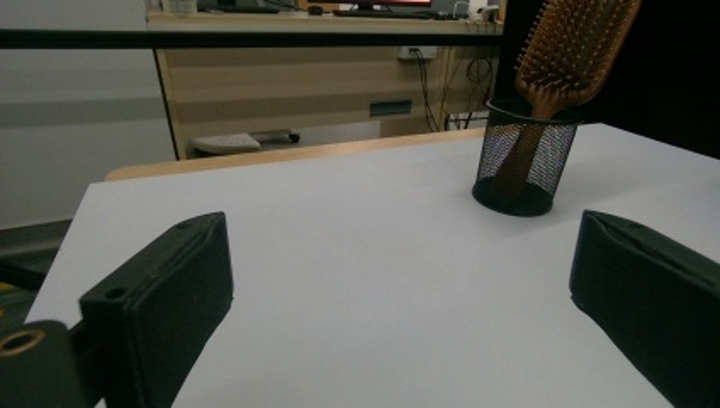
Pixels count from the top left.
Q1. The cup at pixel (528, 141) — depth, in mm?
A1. 333 millimeters

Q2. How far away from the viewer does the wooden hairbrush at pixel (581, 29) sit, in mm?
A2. 346 millimeters

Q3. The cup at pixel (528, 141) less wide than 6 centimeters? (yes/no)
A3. no

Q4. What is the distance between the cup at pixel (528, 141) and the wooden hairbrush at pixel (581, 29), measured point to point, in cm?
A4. 12.4 centimeters

